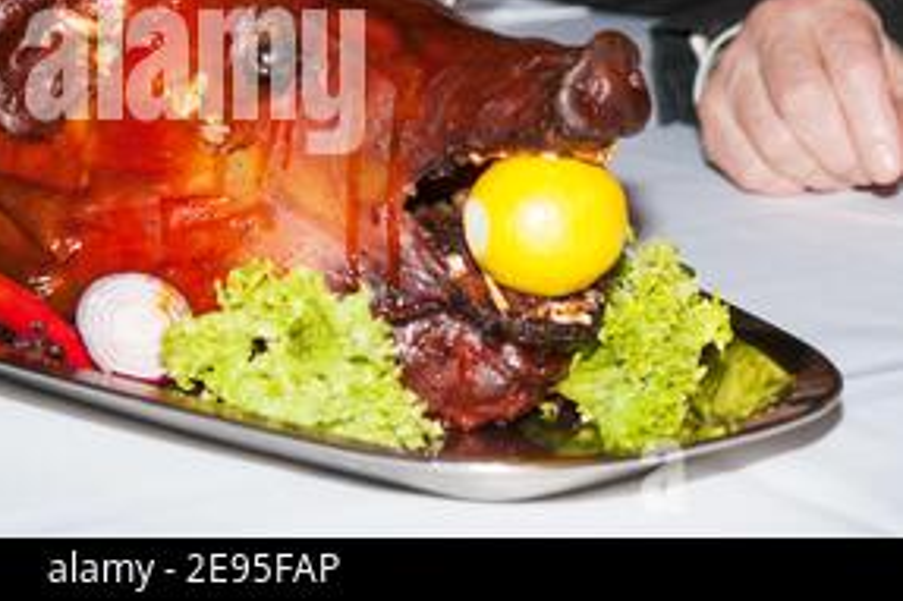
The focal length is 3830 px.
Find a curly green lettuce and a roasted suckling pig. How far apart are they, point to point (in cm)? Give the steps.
Curly green lettuce: at (300, 360), depth ≈ 148.8 cm
Roasted suckling pig: at (202, 162), depth ≈ 154.9 cm
Offset in the image plane ≈ 8.5 cm
Depth offset = 154.9 - 148.8 = 6.1 cm
Total distance = √(offset in the image plane² + depth offset²) = √(8.5² + 6.1²) = 10.5 cm
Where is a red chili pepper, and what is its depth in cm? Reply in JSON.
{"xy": [4, 303], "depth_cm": 159.0}
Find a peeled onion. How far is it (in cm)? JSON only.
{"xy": [130, 322], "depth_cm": 154.0}
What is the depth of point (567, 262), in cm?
147.8
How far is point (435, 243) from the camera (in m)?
1.526
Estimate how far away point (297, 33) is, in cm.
154.5
